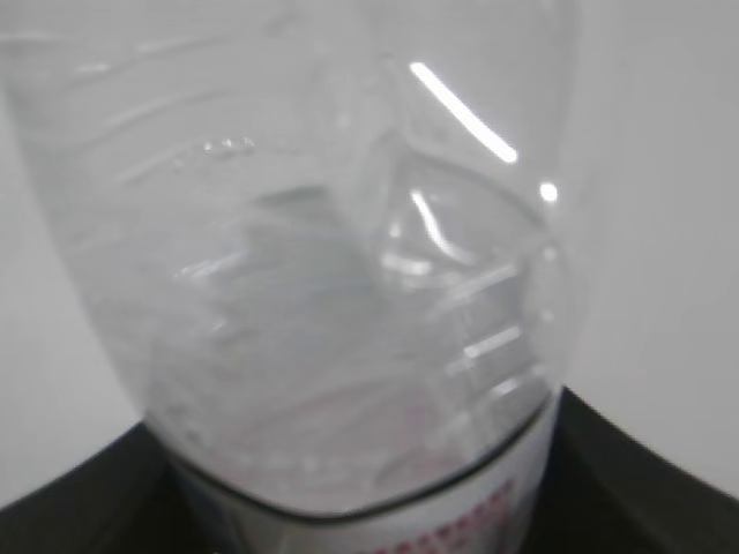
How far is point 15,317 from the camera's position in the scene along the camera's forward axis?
280 mm

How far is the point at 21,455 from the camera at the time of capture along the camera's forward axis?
261 mm

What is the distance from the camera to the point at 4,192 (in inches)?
11.61

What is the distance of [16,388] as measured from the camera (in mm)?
271

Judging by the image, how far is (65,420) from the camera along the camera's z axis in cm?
26.3

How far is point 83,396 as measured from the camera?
0.871 feet

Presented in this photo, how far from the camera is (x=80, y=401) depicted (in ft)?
0.869

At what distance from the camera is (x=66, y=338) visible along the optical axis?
27.4 cm
